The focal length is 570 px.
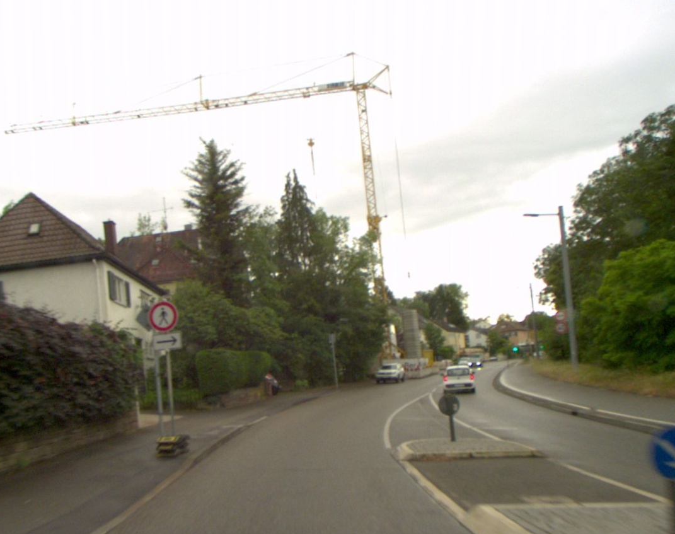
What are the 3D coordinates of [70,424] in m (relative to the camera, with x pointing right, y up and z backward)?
(-5.48, -3.12, -10.66)

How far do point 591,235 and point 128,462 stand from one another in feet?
166

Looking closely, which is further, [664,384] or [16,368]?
[664,384]

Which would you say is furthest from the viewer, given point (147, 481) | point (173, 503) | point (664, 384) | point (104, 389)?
point (664, 384)

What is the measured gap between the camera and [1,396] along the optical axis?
26.3 ft

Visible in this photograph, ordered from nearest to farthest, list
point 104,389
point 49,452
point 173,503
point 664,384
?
point 173,503
point 49,452
point 104,389
point 664,384

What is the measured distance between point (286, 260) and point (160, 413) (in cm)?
2603

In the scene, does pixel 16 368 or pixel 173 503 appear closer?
pixel 173 503

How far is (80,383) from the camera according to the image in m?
11.3

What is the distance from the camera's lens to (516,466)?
960 cm

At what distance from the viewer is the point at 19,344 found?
8722 mm

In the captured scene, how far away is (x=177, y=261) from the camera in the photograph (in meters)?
45.2

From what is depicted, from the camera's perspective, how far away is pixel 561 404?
20.6m

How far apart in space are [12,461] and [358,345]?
41.7 metres

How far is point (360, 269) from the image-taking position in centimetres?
4956

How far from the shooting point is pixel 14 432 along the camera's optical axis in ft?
28.0

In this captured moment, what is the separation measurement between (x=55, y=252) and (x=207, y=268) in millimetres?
16758

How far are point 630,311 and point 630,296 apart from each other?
0.70 metres

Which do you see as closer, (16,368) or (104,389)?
(16,368)

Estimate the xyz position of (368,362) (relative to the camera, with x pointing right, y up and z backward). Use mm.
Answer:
(2446, -8732, -52935)

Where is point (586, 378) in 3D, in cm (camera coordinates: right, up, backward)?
(1057, -501, -2648)

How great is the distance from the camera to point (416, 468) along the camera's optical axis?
376 inches

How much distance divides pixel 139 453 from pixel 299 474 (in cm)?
378
